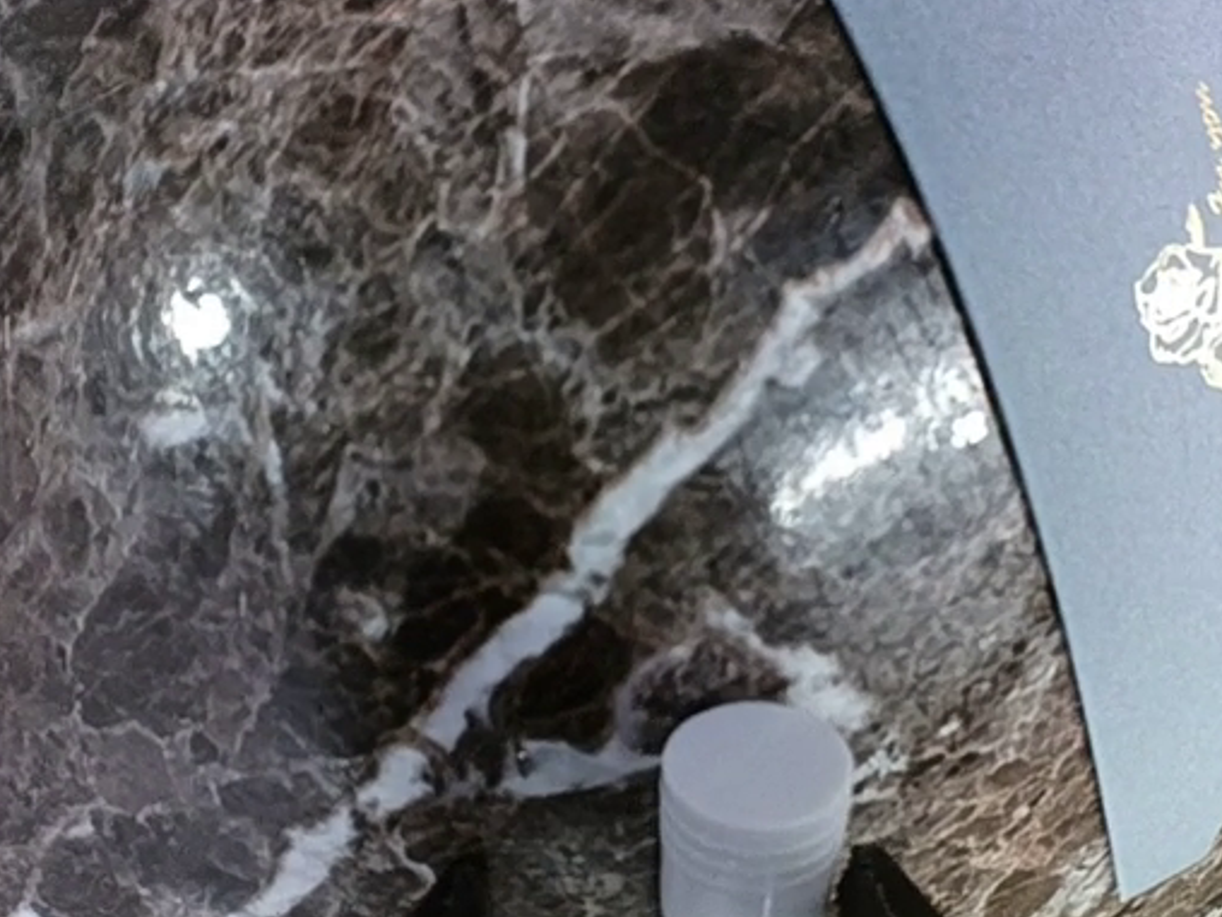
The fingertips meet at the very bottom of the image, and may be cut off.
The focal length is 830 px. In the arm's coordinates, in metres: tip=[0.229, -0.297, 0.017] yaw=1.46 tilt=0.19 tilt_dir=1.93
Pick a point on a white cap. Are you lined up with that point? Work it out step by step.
White cap: at (754, 773)
Going straight down, the gripper lands at: (671, 891)
Error right in the image ≈ 0.008 m
Error up in the image ≈ 0.023 m
Image right, in the arm's axes = (cos(yaw), sin(yaw)) = (cos(1.46), sin(1.46)) = (0.111, 0.994)
Image up, in the arm's axes = (-sin(yaw), cos(yaw)) = (-0.994, 0.111)
Move = error right × image right + error up × image up = 0.008 × (0.111, 0.994) + 0.023 × (-0.994, 0.111) = (-0.022, 0.011) m
New position = tip + move = (0.229, -0.297) + (-0.022, 0.011) = (0.207, -0.286) m
Distance to move = √((-0.022)² + 0.011²) = 0.025 m
Lined up (within 0.02 m)? 0.025 ≥ 0.02, so no
